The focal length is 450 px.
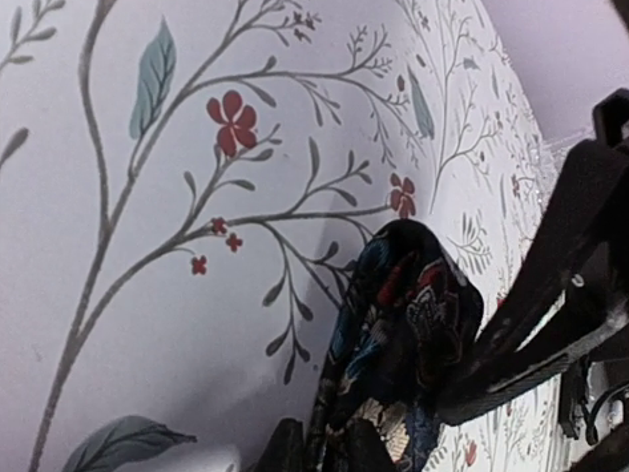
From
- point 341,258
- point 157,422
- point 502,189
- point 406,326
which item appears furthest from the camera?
point 502,189

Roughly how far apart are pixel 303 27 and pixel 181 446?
11.7 cm

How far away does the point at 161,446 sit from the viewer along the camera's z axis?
0.249 ft

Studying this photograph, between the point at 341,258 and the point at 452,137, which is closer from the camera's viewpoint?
the point at 341,258

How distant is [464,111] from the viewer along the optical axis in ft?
0.74

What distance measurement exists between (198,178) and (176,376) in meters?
0.04

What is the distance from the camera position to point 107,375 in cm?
7.1

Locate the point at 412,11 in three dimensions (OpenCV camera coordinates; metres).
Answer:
(0.048, -0.109, 0.198)

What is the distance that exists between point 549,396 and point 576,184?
26.0cm

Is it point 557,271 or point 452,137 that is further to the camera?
point 452,137

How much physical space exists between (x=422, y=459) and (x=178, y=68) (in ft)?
0.37

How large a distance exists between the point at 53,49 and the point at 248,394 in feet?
0.26

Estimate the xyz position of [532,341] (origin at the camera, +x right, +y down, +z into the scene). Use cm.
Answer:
(6.1, 3.0, 11.6)

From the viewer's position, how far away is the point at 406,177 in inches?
6.35

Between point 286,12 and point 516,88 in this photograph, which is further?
point 516,88

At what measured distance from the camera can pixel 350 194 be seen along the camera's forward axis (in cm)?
13.3

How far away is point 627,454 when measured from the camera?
0.06 metres

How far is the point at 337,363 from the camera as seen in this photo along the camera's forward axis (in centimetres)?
11.2

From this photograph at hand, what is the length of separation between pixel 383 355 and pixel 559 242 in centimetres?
4.9

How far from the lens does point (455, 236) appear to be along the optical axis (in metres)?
0.19

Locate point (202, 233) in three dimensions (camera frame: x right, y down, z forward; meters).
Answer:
(-0.023, 0.000, 0.091)

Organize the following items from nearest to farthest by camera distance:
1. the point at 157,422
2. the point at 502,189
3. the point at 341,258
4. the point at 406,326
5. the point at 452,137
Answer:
the point at 157,422 → the point at 406,326 → the point at 341,258 → the point at 452,137 → the point at 502,189

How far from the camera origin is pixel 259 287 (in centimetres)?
10.1
